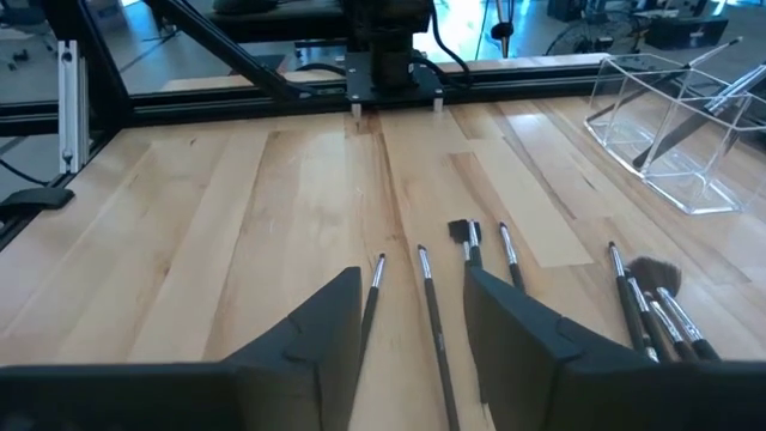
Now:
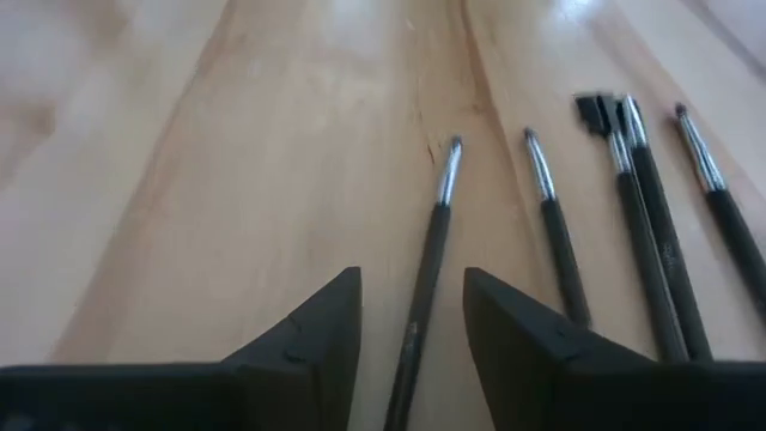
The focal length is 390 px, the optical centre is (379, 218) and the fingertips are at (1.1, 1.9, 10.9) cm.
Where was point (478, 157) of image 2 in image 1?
[394, 263]
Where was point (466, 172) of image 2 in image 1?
[387, 272]
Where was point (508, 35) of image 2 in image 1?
[415, 192]
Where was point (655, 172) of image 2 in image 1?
[480, 258]
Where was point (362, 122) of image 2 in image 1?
[333, 251]
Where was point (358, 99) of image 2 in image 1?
[331, 239]
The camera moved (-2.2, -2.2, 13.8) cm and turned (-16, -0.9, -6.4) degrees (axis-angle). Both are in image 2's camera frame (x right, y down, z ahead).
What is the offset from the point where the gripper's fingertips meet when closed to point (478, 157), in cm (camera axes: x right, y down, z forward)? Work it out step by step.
In image 1: (394, 263)
Lens distortion: small
With the camera's turn undone = (394, 263) rotated by (16, 0.9, 6.4) degrees = (401, 155)
Disparity in x = 401 - 478 = -77 px
Pixels from centre = 401 - 379 = 22 px
Depth = (focal length · move right - pixels from centre · move ahead) / disparity = (390 · (-2.2) - 22 · 13.8) / (-77) = (-858 - 303.6) / (-77) = -1161.6 / (-77) = 15.1 cm
Right of the camera = (x - centre x) · depth / focal length = (478 - 379) · 15.1 / 390 = 3.8 cm
Down from the camera = (y - centre y) · depth / focal length = (157 - 218) · 15.1 / 390 = -2.4 cm
From the fingertips = (right, down, depth) - fingertips = (3.8, -2.4, 15.1) - (1.1, 1.9, 10.9) = (2.7, -4.3, 4.2) cm
If I closed now, would that point be between the fingertips? no
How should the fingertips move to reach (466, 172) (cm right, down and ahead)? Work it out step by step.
In image 1: (387, 272)
Lens distortion: small
With the camera's turn undone = (387, 272) rotated by (16, 0.9, 6.4) degrees = (393, 164)
Disparity in x = 393 - 466 = -73 px
Pixels from centre = 393 - 379 = 14 px
Depth = (focal length · move right - pixels from centre · move ahead) / disparity = (390 · (-2.2) - 14 · 13.8) / (-73) = (-858 - 193.2) / (-73) = -1051.2 / (-73) = 14.4 cm
Right of the camera = (x - centre x) · depth / focal length = (466 - 379) · 14.4 / 390 = 3.2 cm
Down from the camera = (y - centre y) · depth / focal length = (172 - 218) · 14.4 / 390 = -1.7 cm
From the fingertips = (right, down, depth) - fingertips = (3.2, -1.7, 14.4) - (1.1, 1.9, 10.9) = (2.1, -3.6, 3.5) cm
If I closed now, would that point be between the fingertips? no
